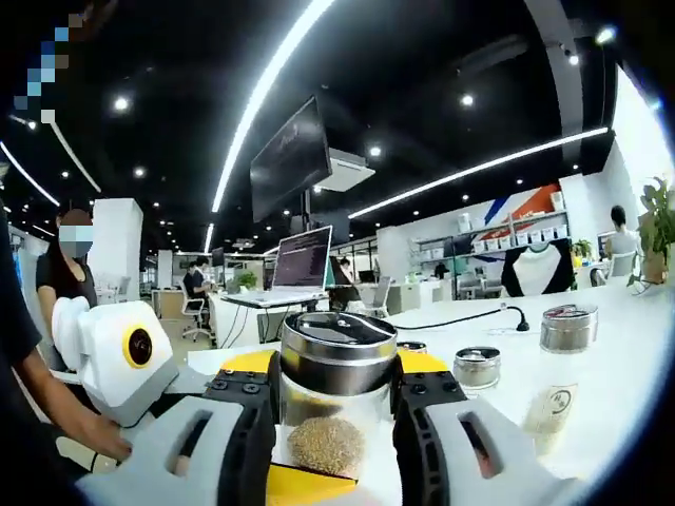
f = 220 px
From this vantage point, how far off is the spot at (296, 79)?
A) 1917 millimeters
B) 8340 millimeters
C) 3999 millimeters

A

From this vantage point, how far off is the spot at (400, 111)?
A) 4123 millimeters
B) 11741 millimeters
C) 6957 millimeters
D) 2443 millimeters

D

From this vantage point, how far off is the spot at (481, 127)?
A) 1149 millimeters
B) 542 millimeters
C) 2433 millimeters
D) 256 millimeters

C

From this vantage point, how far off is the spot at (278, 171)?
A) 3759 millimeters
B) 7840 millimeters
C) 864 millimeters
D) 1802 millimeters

C

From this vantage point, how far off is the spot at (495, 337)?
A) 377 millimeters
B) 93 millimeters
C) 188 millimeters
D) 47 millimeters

A

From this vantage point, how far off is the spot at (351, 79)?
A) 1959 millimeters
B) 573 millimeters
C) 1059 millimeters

A

